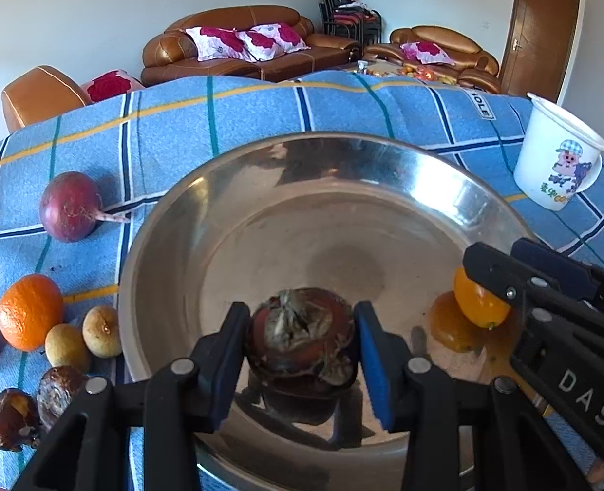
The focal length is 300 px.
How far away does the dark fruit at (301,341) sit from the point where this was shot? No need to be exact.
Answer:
~10cm.
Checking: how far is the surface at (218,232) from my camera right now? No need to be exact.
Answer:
~19cm.
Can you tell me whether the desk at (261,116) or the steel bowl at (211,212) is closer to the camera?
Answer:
The steel bowl.
